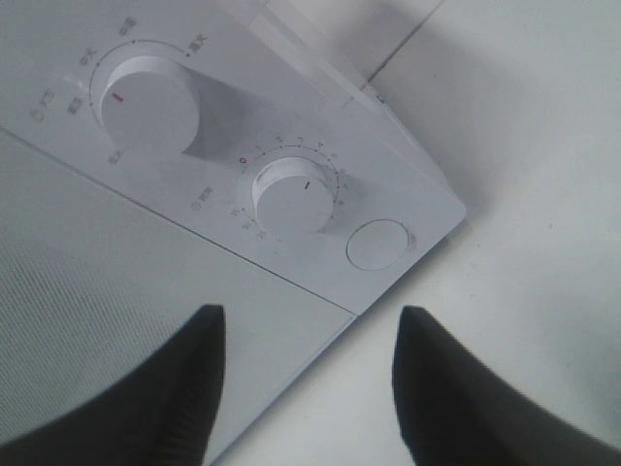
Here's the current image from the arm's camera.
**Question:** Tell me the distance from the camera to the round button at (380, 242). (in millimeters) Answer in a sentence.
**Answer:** The z-distance from the camera to the round button at (380, 242) is 259 millimetres.

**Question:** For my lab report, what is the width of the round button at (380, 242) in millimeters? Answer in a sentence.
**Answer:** The real width of the round button at (380, 242) is roughly 34 millimetres.

